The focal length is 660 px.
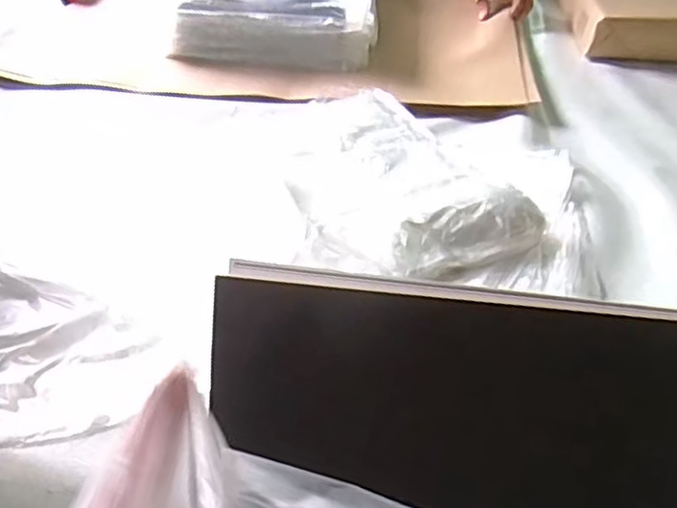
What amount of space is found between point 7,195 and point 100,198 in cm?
9.3

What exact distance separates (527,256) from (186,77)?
54.5cm

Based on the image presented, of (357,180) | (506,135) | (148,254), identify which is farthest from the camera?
(506,135)

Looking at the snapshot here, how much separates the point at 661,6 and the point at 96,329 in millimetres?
821

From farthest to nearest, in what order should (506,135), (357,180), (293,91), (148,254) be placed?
1. (293,91)
2. (506,135)
3. (357,180)
4. (148,254)

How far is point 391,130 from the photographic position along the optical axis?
752 millimetres

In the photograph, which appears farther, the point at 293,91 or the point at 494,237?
the point at 293,91

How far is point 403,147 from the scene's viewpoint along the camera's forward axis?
28.81 inches

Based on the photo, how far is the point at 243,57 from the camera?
3.003ft

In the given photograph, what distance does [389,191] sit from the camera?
65.0 centimetres

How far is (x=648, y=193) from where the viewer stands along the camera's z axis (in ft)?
2.345

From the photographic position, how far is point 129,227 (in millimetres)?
577

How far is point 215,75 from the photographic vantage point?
0.910 m

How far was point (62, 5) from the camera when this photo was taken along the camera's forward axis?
109.3cm

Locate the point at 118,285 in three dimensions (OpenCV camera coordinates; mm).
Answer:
(-187, 27, 549)

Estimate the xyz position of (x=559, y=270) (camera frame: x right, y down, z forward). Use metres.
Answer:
(0.192, 0.014, 0.597)

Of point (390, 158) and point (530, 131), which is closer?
point (390, 158)

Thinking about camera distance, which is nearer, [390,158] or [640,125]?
[390,158]

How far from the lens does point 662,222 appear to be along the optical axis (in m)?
0.672

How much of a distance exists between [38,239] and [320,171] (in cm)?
27.9

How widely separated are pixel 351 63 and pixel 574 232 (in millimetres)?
413

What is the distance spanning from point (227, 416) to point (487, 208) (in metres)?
0.345

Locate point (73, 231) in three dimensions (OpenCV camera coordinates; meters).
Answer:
(-0.239, -0.020, 0.577)
